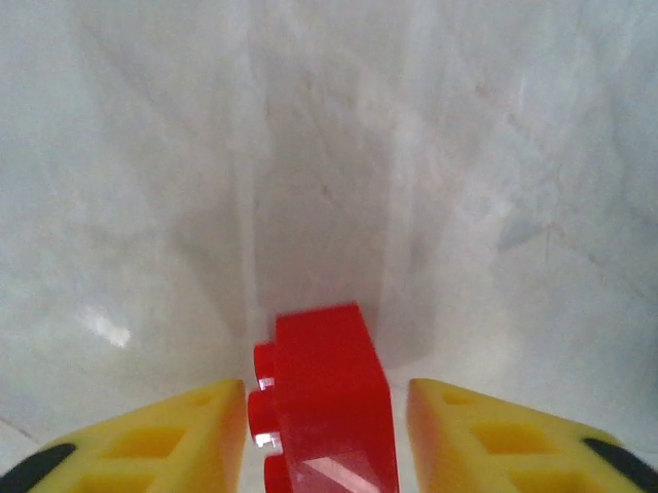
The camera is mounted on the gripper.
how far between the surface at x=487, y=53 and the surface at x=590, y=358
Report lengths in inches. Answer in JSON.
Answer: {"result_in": 3.3}
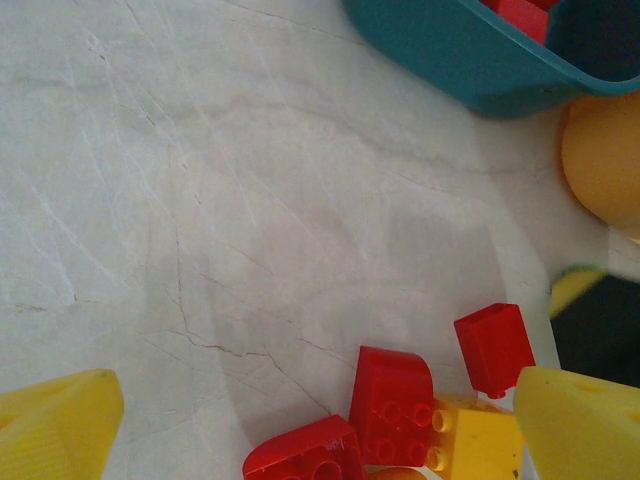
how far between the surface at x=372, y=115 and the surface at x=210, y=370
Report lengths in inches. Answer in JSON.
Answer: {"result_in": 5.8}
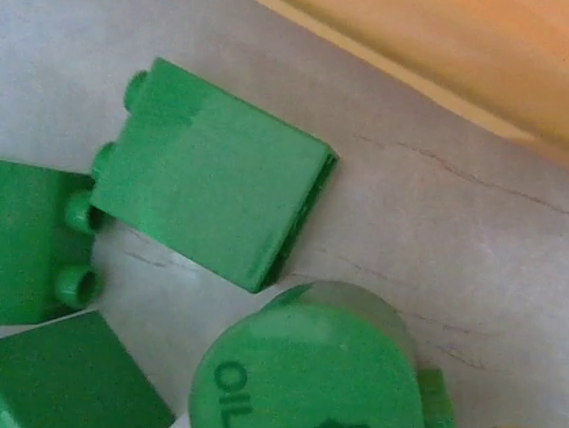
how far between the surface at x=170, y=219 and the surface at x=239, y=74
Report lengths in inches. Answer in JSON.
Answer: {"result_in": 1.4}
